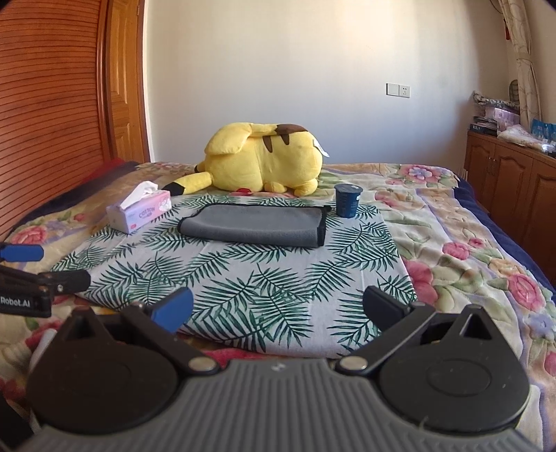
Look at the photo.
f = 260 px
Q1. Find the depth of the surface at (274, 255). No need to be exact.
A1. 440mm from the camera.

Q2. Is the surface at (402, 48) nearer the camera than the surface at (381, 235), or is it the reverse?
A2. Should be the surface at (381, 235).

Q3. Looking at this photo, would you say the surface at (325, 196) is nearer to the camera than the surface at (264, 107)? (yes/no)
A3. yes

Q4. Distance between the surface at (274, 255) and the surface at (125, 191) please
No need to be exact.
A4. Best guess: 620mm.

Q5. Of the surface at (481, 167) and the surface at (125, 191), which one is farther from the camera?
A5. Farther: the surface at (481, 167)

